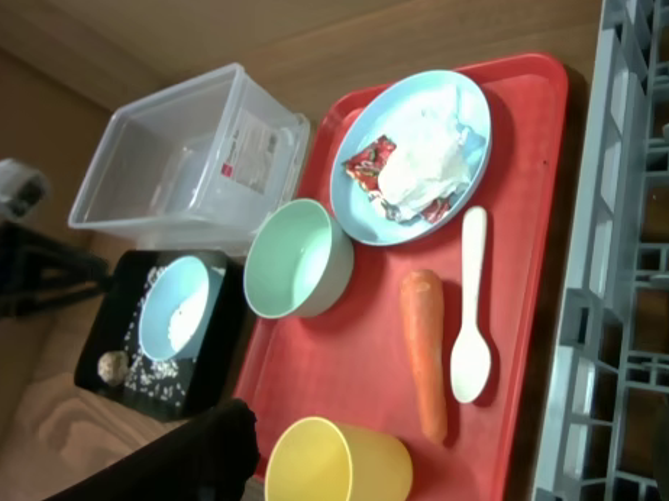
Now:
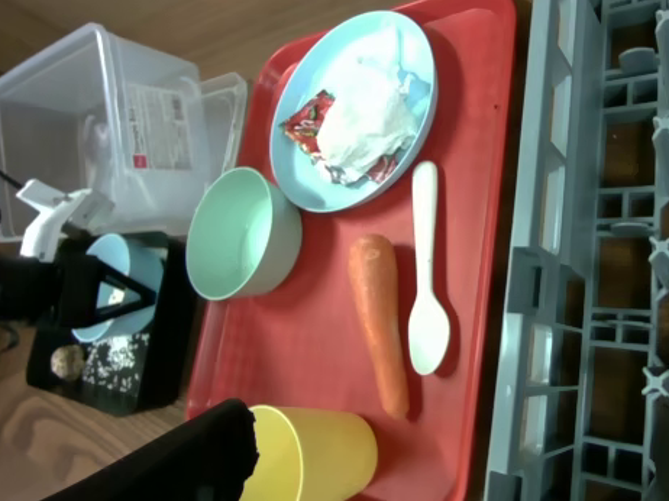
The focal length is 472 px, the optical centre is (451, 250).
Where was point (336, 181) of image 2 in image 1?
[390, 218]
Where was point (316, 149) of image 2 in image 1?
[375, 188]
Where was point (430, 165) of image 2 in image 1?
[480, 210]
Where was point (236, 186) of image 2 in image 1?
[296, 215]
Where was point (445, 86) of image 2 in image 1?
[498, 140]
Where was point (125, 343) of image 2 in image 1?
[171, 354]
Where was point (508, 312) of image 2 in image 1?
[560, 344]
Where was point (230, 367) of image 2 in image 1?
[273, 383]
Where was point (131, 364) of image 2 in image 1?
[174, 374]
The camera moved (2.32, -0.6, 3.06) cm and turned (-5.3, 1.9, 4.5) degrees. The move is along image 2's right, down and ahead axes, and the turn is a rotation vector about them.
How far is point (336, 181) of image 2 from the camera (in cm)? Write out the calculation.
In image 1: (390, 218)
Lens distortion: small
With the camera's turn undone = (390, 218) rotated by (5.3, -1.9, -4.5) degrees = (369, 179)
Parallax in x = 369 - 336 = 33 px
Pixels from centre = 369 - 451 = -82 px
Depth = (focal length * move right - pixels from centre * move ahead) / parallax = (472 * 2.32 - (-82) * 3.06) / 33 = (1095.04 - (-250.92)) / 33 = 1345.96 / 33 = 40.8 cm
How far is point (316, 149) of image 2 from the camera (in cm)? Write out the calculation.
In image 1: (375, 188)
Lens distortion: small
With the camera's turn undone = (375, 188) rotated by (5.3, -1.9, -4.5) degrees = (351, 149)
Parallax in x = 351 - 316 = 35 px
Pixels from centre = 351 - 451 = -100 px
Depth = (focal length * move right - pixels from centre * move ahead) / parallax = (472 * 2.32 - (-100) * 3.06) / 35 = (1095.04 - (-306)) / 35 = 1401.04 / 35 = 40.0 cm
